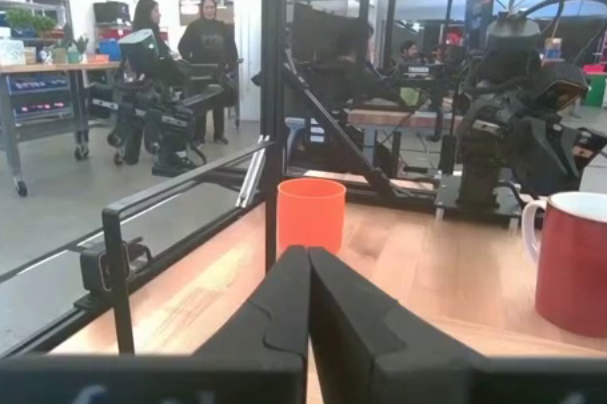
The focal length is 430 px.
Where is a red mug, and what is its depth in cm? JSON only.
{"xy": [595, 255], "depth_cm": 37.7}
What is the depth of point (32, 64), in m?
3.566
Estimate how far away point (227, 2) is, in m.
4.595
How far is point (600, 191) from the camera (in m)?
3.506
